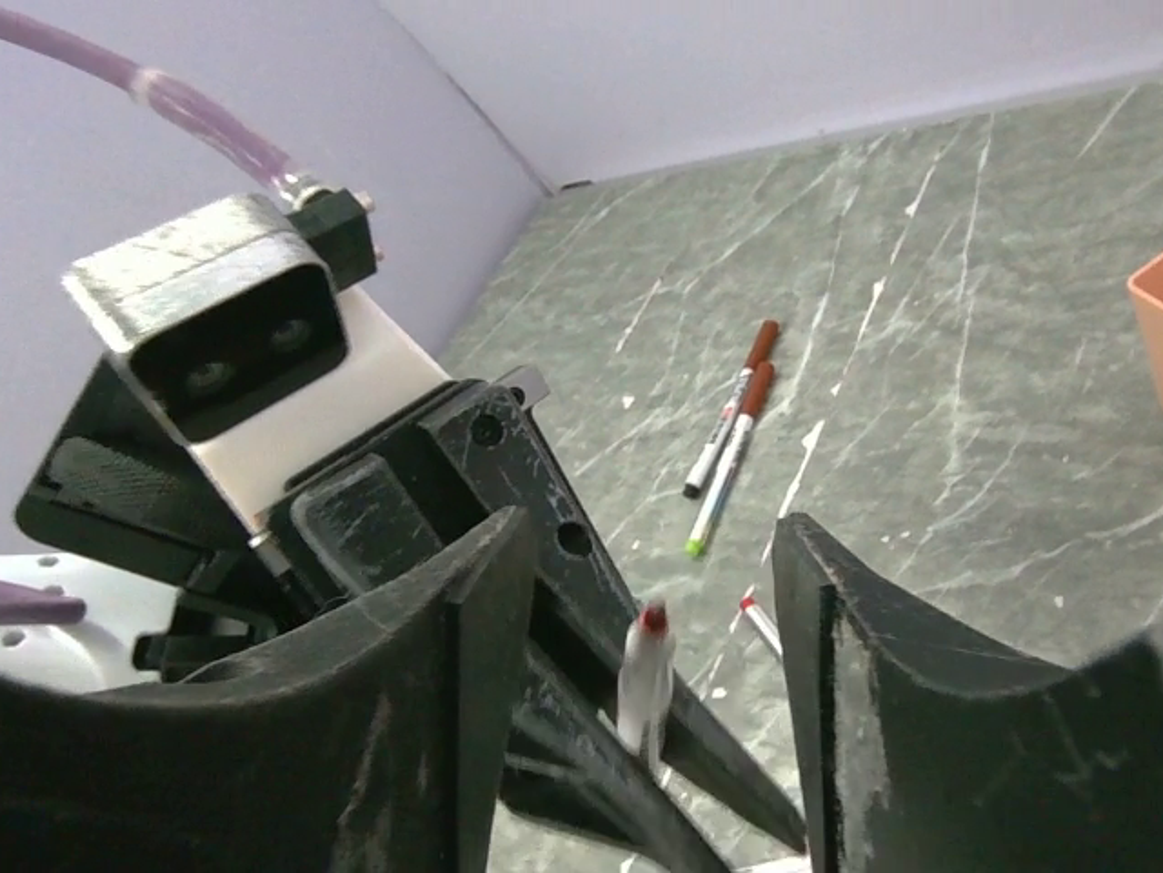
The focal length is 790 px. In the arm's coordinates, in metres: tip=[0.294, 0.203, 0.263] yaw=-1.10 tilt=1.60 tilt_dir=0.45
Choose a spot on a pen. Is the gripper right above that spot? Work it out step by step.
Pen: pixel (753, 401)
Going straight down, the gripper lands at: (1016, 851)
Gap right in the picture: about -0.094 m
Gap up in the picture: about 0.286 m
Picture right, in the arm's axes = (cos(yaw), sin(yaw)) = (cos(-1.10), sin(-1.10)) = (0.454, -0.891)
Picture up, in the arm's axes = (-sin(yaw), cos(yaw)) = (0.891, 0.454)
Move = gap right * picture right + gap up * picture up = -0.094 * (0.454, -0.891) + 0.286 * (0.891, 0.454) = (0.212, 0.214) m
Goal = tip + move = (0.294, 0.203) + (0.212, 0.214) = (0.506, 0.417) m
Length of the move = sqrt(0.212^2 + 0.214^2) = 0.301 m
Lined up (within 0.02 m)? 0.301 >= 0.02, so no
